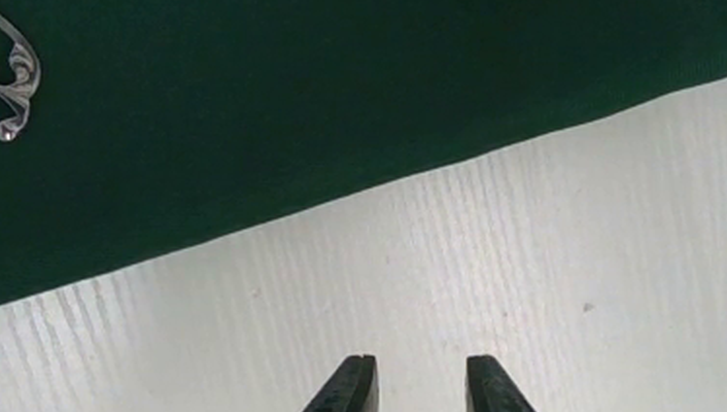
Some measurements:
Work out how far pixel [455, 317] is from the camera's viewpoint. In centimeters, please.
25.0
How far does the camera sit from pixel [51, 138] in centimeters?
21.4
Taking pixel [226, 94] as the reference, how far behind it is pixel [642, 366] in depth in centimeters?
4.5
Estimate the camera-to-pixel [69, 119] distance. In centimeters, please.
21.4
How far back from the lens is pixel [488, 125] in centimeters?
23.3
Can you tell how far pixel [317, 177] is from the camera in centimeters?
22.8
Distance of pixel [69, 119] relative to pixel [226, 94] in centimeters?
3.9
